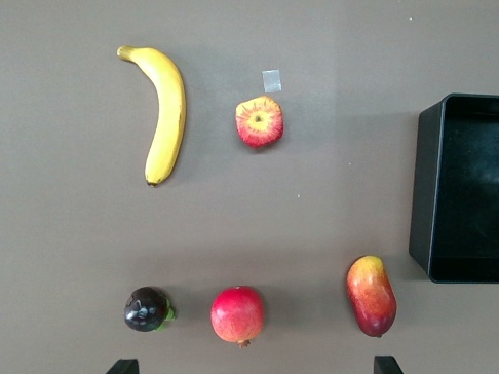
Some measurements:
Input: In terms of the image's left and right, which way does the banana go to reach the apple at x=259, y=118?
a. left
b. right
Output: b
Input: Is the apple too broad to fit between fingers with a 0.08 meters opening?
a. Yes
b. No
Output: b
